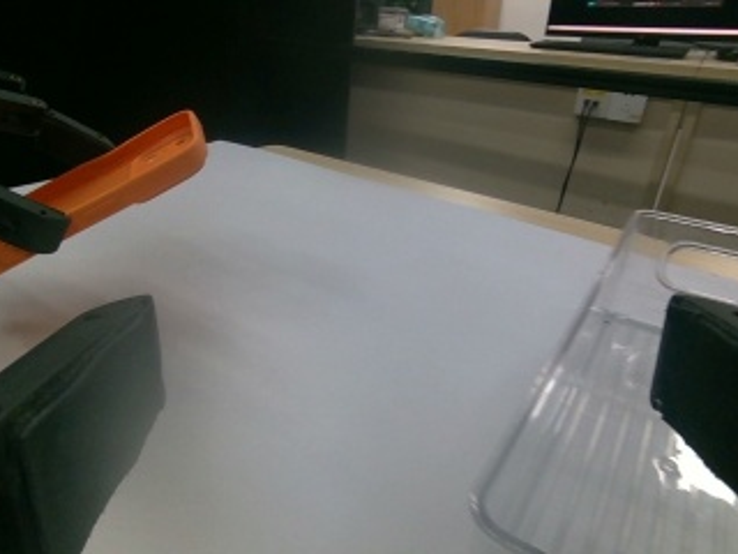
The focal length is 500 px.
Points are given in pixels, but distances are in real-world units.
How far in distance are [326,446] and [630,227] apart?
0.20 m

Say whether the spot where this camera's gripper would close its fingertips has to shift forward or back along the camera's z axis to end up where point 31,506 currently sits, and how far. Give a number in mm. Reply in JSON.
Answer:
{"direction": "back", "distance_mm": 58}

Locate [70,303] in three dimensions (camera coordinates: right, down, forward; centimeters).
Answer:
(-19.5, 1.7, 32.4)

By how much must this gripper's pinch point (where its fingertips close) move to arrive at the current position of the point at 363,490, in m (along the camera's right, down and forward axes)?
(-0.009, 0.082, 0.094)

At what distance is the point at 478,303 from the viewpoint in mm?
339

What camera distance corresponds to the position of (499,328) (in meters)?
0.31

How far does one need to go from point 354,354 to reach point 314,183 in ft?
0.97

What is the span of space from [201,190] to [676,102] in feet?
4.19

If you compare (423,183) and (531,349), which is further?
(423,183)

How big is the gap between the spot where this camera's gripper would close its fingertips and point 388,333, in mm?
195

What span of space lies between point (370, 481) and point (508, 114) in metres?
1.48

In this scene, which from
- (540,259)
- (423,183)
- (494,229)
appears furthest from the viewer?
(423,183)

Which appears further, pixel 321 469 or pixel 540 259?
pixel 540 259

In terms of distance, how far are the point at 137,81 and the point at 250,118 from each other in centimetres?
47.4

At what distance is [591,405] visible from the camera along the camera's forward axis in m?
0.25

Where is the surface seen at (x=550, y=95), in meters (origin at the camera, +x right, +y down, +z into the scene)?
(0.514, -0.514, 1.425)

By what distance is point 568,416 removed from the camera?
0.25m

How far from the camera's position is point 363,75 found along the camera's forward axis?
1.73 m

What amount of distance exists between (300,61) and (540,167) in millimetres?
774

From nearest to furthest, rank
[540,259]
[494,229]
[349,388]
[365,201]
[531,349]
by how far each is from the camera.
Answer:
1. [349,388]
2. [531,349]
3. [540,259]
4. [494,229]
5. [365,201]

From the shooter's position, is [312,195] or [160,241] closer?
[160,241]

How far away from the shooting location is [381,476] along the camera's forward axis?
0.698ft

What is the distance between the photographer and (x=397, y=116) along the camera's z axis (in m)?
1.72

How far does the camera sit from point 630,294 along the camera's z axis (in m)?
0.32

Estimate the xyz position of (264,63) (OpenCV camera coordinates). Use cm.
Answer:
(-31.8, -64.7, 151.1)

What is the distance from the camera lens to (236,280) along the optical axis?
35.6cm

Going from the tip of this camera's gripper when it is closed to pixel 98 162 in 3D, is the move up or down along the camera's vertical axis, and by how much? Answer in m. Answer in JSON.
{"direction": "up", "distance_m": 0.073}
